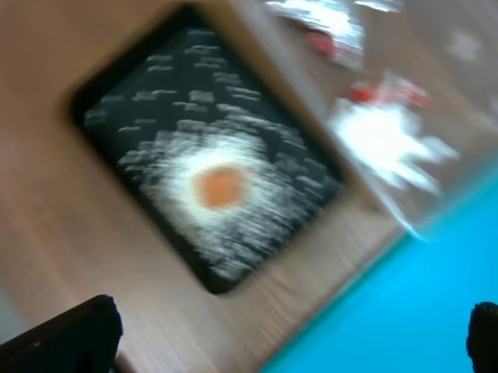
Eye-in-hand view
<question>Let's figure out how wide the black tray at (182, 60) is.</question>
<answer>About 19.1 centimeters</answer>
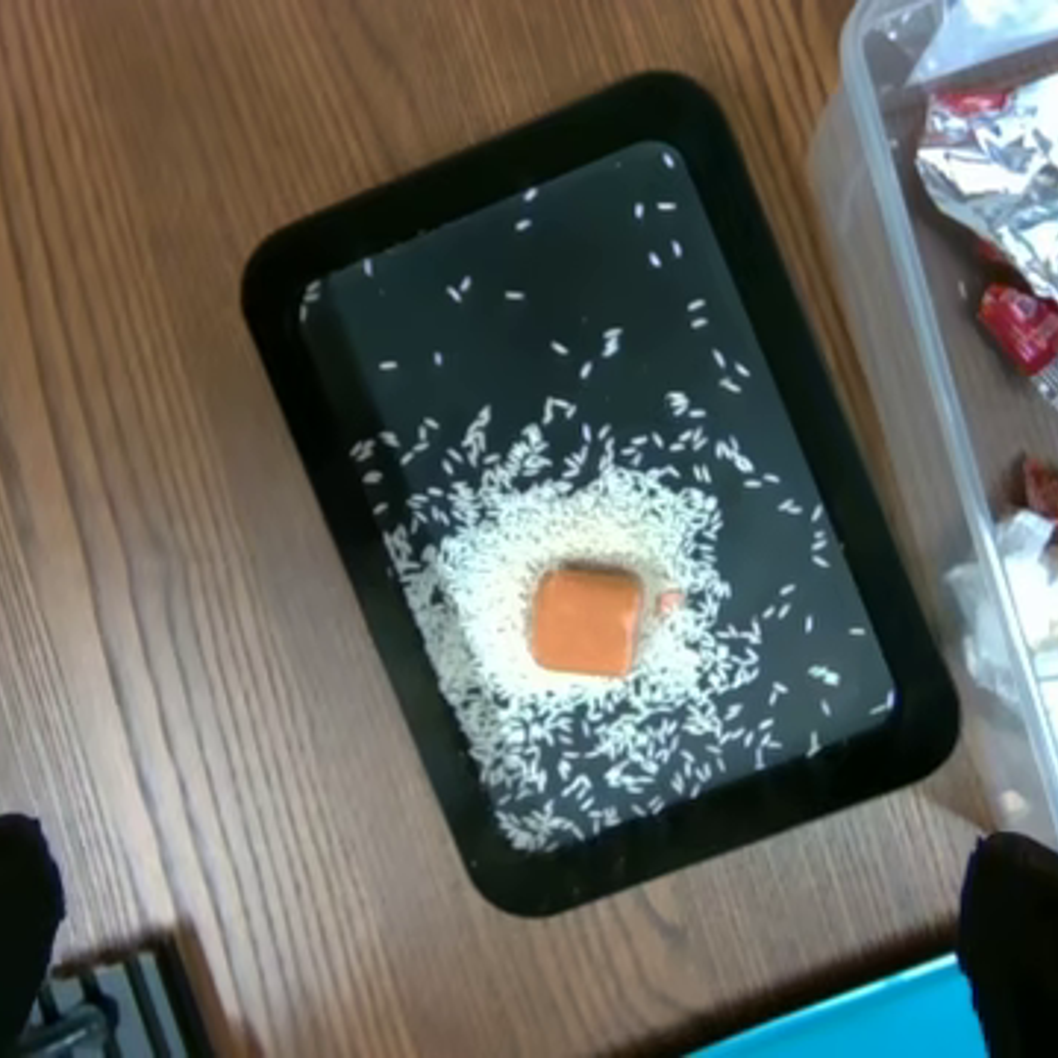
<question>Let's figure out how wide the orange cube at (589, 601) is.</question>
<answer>About 3.9 centimeters</answer>
